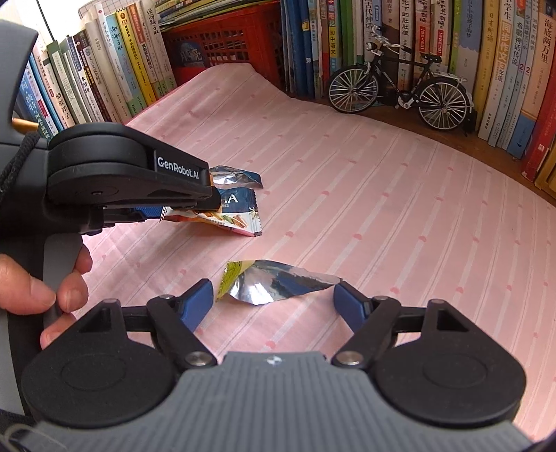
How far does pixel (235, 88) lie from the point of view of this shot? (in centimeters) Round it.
approx. 31 centimeters
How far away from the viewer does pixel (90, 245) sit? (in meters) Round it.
approx. 0.23 meters
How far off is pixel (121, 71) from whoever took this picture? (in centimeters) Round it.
approx. 31 centimeters
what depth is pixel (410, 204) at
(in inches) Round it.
approx. 8 inches
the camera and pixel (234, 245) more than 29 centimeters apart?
no
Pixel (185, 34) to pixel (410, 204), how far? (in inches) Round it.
approx. 17 inches
